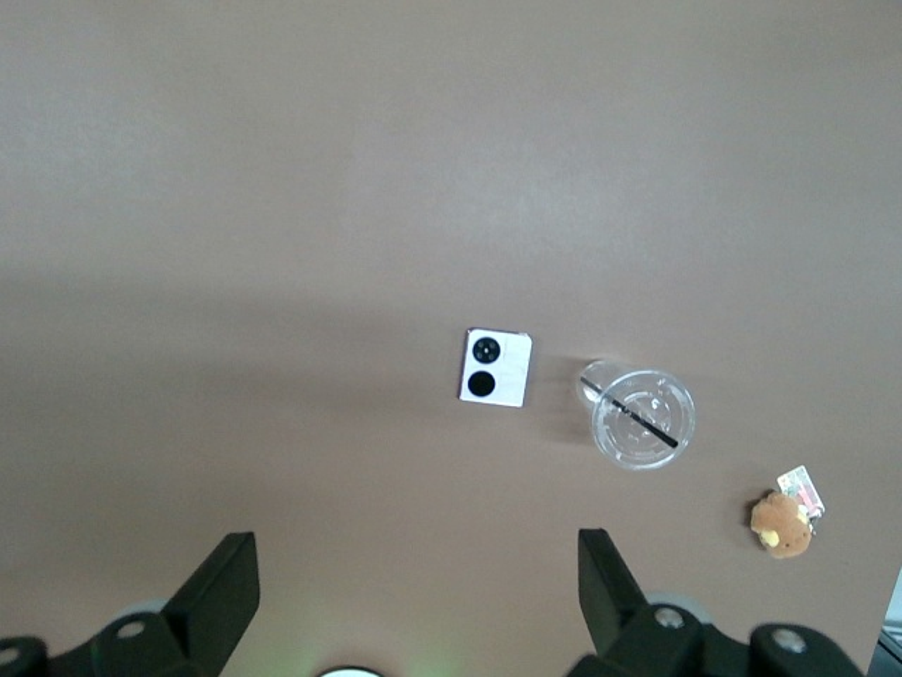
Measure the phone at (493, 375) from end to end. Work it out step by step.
True size ≈ 8.6 cm
Opposite edges: (490, 404), (500, 332)
Size in the image = √((500 - 490)² + (404 - 332)²) = 73 px
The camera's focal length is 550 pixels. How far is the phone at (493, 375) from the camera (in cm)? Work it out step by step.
Depth = focal length · true size / size in the image = 550 · 8.6 / 73 = 64.8 cm
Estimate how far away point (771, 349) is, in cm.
64.4
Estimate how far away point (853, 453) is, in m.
0.668
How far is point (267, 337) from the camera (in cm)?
63.4
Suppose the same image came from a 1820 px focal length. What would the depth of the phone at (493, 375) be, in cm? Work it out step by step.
Depth = focal length · true size / size in the image = 1820 · 8.6 / 73 = 214.4 cm
